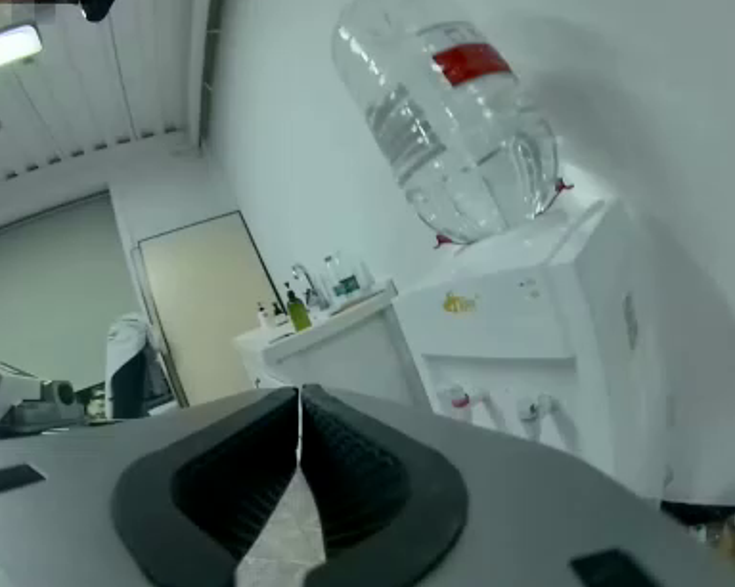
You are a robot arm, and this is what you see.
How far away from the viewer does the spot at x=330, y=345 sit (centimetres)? Roughly 92.8 centimetres.
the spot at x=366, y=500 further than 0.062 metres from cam yes
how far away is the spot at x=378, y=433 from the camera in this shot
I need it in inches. Looks like 3.1 inches.
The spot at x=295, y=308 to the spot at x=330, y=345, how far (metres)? My estimate is 0.163 metres.
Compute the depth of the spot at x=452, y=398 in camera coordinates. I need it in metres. 0.488 metres, roughly.
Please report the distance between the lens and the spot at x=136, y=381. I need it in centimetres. Around 140.0 centimetres.
